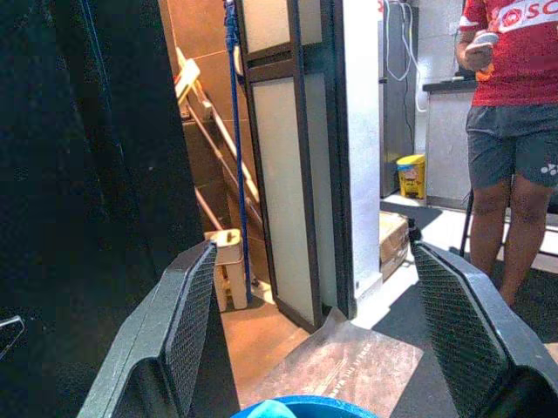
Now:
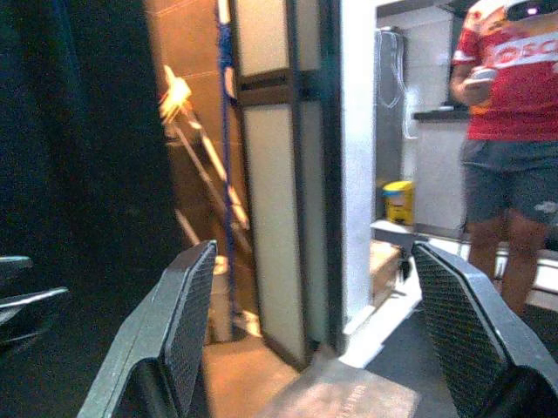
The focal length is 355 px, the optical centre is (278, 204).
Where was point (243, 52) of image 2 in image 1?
[249, 29]
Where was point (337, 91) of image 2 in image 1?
[340, 64]
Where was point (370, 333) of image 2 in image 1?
[378, 298]
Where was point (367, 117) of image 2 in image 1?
[371, 88]
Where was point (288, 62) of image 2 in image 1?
[291, 36]
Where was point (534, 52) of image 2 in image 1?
[537, 13]
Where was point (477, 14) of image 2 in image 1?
out of view
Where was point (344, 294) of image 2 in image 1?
[353, 261]
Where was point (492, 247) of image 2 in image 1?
[498, 213]
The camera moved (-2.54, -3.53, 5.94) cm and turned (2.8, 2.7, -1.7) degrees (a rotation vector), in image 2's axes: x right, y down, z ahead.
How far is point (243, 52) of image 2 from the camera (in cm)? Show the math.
In image 1: (249, 29)
Lens distortion: small
Corrected for the turn = (249, 29) rotated by (-2.8, -2.7, 1.7) degrees = (238, 48)
Parallax in x = 238 - 243 = -5 px, too small to triangulate
Estimated depth ≈ 107.9 cm
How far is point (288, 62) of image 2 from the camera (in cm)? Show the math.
In image 1: (291, 36)
Lens distortion: small
Corrected for the turn = (291, 36) rotated by (-2.8, -2.7, 1.7) degrees = (279, 57)
Parallax in x = 279 - 288 = -9 px, too small to triangulate
Estimated depth ≈ 92.3 cm
